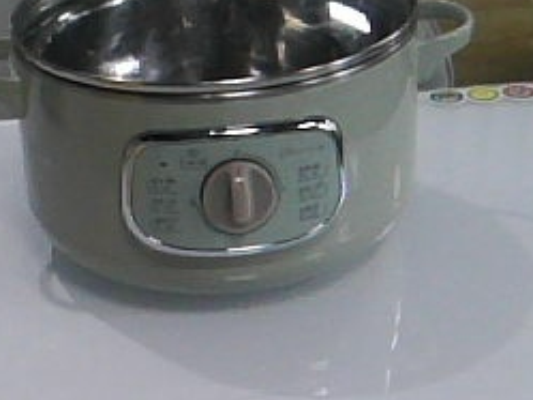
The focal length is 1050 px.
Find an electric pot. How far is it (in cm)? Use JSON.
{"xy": [215, 114], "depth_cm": 53.4}
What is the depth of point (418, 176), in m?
0.734
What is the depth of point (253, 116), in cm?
53.5
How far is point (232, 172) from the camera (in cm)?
54.2
